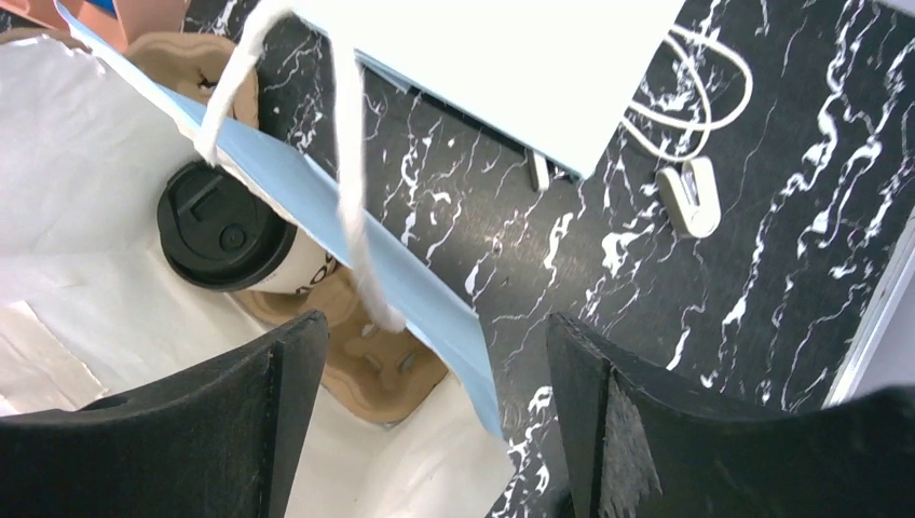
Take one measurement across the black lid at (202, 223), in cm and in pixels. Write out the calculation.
Actual span ~ 7.9 cm
Opposite edges: (165, 192), (266, 275)
Apparent span = sqrt((266 - 165)**2 + (275 - 192)**2) = 131 px
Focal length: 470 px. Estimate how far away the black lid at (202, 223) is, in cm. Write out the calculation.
Depth = focal length * actual span / apparent span = 470 * 7.9 / 131 = 28.3 cm
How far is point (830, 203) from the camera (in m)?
0.418
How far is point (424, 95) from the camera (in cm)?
40.9
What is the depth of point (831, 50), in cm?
41.0
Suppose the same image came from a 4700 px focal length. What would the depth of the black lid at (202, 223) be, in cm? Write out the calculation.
Depth = focal length * actual span / apparent span = 4700 * 7.9 / 131 = 283.4 cm
